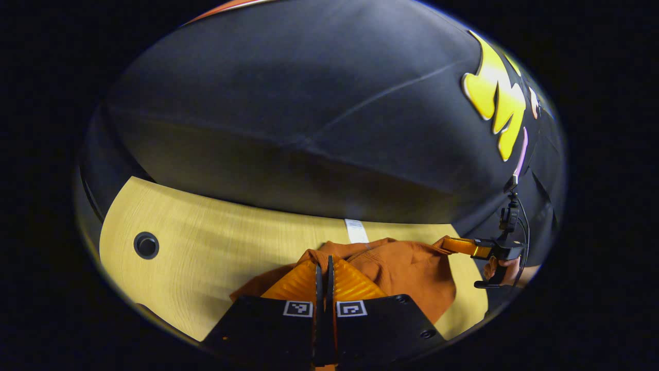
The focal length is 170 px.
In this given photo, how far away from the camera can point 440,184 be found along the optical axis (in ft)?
0.808

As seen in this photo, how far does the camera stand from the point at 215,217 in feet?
0.696

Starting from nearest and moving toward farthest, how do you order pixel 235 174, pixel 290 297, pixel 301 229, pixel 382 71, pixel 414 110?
pixel 290 297 < pixel 382 71 < pixel 414 110 < pixel 235 174 < pixel 301 229

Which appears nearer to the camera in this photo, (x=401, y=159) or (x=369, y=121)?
(x=369, y=121)

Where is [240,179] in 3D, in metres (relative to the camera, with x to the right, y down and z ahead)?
(-0.107, -0.014, 0.182)

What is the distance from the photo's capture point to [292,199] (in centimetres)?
22.7

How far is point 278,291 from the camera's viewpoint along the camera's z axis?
0.080 metres

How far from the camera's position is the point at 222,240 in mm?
197

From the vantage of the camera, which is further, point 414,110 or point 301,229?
point 301,229

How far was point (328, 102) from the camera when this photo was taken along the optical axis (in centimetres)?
12.4

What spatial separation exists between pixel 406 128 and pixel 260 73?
155 mm

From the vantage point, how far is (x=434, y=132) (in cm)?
15.9

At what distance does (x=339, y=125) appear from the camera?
0.469 feet

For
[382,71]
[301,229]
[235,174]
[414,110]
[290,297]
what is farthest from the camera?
[301,229]

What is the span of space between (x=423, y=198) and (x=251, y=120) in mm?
302

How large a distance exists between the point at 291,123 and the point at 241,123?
0.155ft

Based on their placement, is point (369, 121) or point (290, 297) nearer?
point (290, 297)

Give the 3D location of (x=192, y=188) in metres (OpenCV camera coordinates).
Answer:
(-0.193, -0.002, 0.177)

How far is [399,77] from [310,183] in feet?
0.560

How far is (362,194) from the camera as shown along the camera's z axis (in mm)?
235

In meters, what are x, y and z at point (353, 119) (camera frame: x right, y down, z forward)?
(0.025, -0.075, 0.140)

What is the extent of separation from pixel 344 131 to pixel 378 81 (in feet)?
0.215

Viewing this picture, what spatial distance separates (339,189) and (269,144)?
0.376ft
